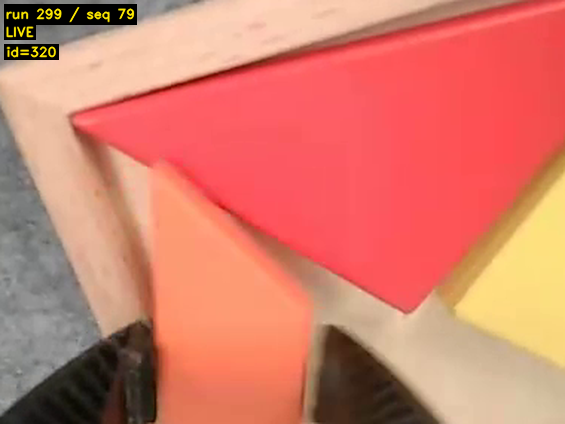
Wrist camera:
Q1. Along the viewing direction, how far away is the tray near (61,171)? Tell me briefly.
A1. It's about 4.3 inches away.

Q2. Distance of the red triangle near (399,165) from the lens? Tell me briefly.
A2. Estimated at 4.5 inches.

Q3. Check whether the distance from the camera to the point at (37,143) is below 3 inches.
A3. No

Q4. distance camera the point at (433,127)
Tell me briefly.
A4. Roughly 4.5 inches from the viewpoint.

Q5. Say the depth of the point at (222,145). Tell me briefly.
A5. That's 4.3 inches.

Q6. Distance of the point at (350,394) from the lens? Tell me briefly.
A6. About 4.1 inches from the camera.

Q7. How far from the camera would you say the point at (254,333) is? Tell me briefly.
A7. I'd estimate 4.2 inches.

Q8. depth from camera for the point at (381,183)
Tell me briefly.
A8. Close to 4.6 inches.

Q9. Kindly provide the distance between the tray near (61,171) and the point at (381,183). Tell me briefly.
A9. It's about 2.1 inches.

